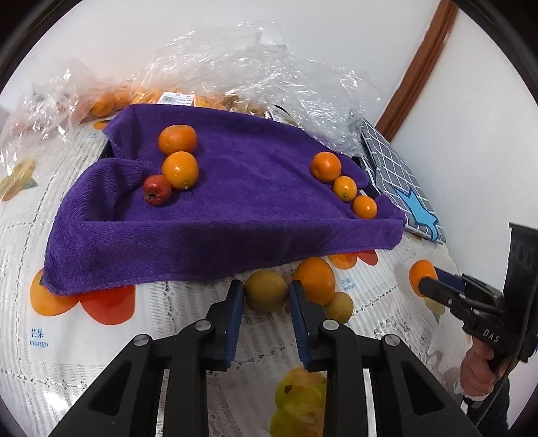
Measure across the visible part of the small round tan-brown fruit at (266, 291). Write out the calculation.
True size ~ 2.6 cm
Edge pixels: (266, 270), (266, 312)
Size in the image = 312 - 270 = 42 px
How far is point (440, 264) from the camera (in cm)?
29.5
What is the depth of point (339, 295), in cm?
13.7
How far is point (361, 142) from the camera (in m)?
0.388
